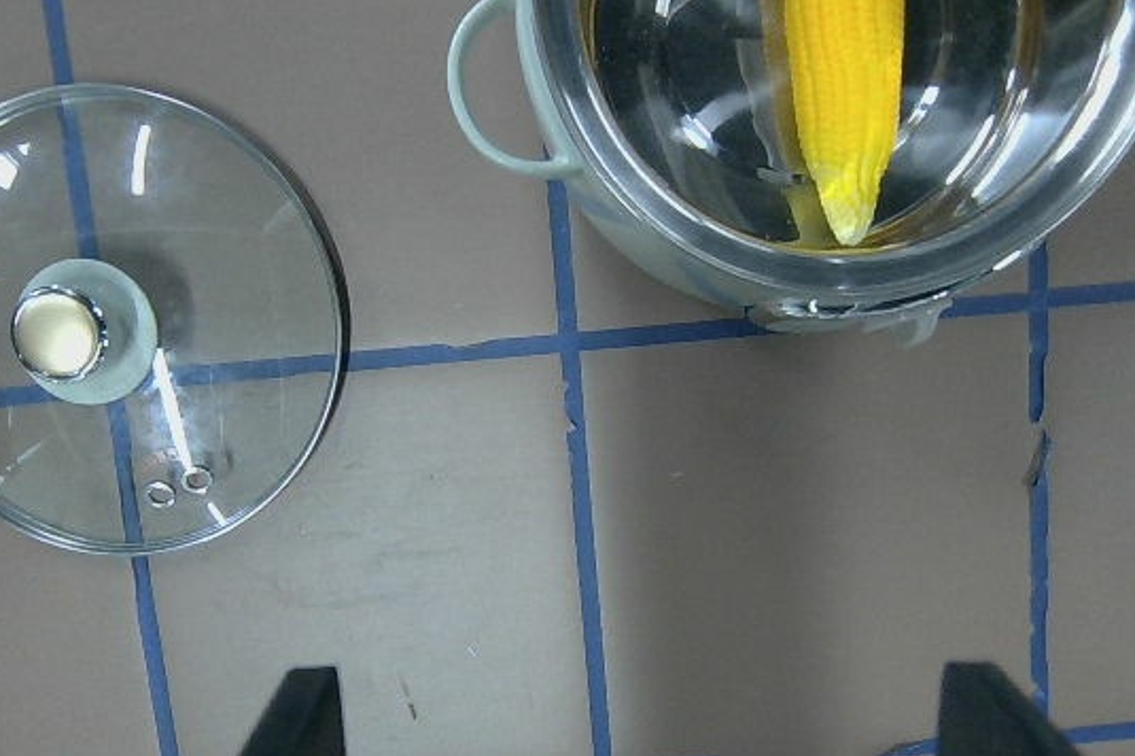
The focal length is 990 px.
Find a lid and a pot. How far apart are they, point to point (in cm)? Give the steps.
Lid: at (113, 325), depth ~ 46.4 cm
Pot: at (1038, 49), depth ~ 39.9 cm
Offset in the image plane ~ 41.5 cm
Depth offset = 46.4 - 39.9 = 6.5 cm
Straight-line distance = sqrt(offset in the image plane**2 + depth offset**2) = sqrt(41.5**2 + 6.5**2) = 42.0 cm
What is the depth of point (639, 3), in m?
0.433
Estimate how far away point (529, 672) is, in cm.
53.4
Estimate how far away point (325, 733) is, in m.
0.135
